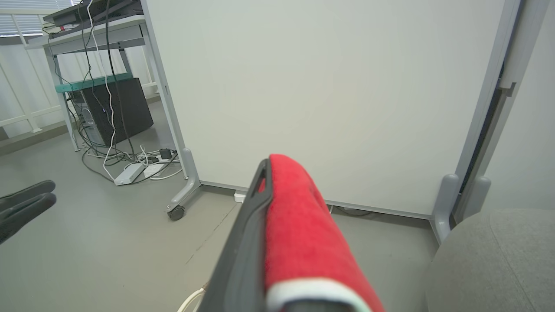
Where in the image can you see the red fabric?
(303, 225)

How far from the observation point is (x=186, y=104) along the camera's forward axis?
801 mm

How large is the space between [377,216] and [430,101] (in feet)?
1.50

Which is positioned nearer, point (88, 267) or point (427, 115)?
point (427, 115)

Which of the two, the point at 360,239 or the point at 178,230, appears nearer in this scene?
the point at 360,239

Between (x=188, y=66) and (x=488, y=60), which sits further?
(x=188, y=66)

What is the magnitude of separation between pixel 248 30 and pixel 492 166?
781mm

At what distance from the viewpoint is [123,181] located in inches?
44.56

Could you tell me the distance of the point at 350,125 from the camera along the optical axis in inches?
24.89

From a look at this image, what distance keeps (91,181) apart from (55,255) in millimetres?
568

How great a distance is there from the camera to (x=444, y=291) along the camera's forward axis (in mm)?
352

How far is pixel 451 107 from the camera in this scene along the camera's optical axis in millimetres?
525

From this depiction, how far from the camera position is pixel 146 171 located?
1.22 m

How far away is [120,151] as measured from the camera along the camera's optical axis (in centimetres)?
152.6

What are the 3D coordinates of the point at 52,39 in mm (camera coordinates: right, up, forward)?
(-1045, 540, 927)

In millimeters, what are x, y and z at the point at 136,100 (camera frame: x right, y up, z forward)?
(-1226, 479, 1845)

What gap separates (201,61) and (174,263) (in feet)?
2.21

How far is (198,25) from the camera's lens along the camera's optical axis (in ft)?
2.12
